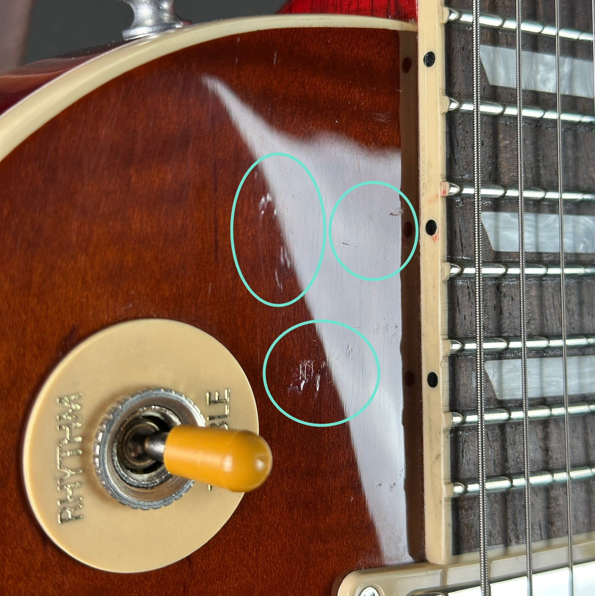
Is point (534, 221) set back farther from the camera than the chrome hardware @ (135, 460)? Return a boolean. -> true
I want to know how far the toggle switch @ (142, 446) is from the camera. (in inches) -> 6.3 in
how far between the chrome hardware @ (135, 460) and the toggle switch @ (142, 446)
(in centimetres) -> 0.3 cm
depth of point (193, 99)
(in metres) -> 0.166 m
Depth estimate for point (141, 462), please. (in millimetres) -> 163 mm
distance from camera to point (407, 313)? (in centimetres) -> 18.6 cm
